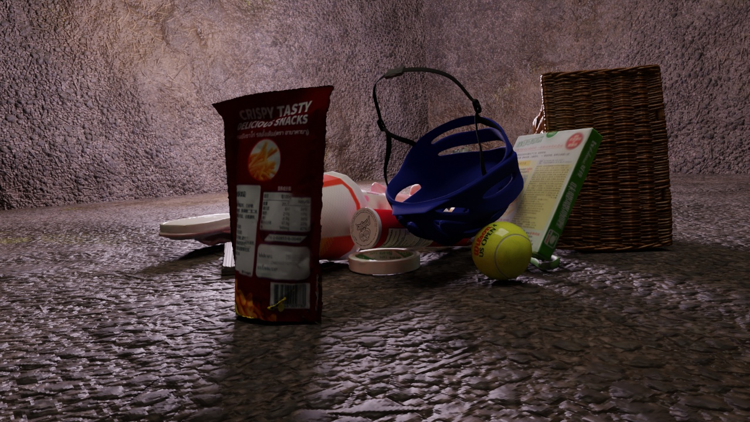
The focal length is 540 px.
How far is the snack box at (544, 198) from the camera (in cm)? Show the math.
Opposite edges: (590, 127), (540, 268)
Real size across the view ~ 19.0 cm
Size in pixels = sqrt((590 - 540)**2 + (268 - 127)**2) = 150 px
Depth = focal length * real size / size in pixels = 540 * 19.0 / 150 = 68.4 cm
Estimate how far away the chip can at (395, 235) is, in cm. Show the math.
Opposite edges: (355, 245), (439, 244)
Real size across the view ~ 11.7 cm
Size in pixels = sqrt((439 - 355)**2 + (245 - 244)**2) = 84 px
Depth = focal length * real size / size in pixels = 540 * 11.7 / 84 = 75.2 cm
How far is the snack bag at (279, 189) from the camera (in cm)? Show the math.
Opposite edges: (271, 91), (297, 323)
Real size across the view ~ 21.5 cm
Size in pixels = sqrt((297 - 271)**2 + (323 - 91)**2) = 233 px
Depth = focal length * real size / size in pixels = 540 * 21.5 / 233 = 49.8 cm
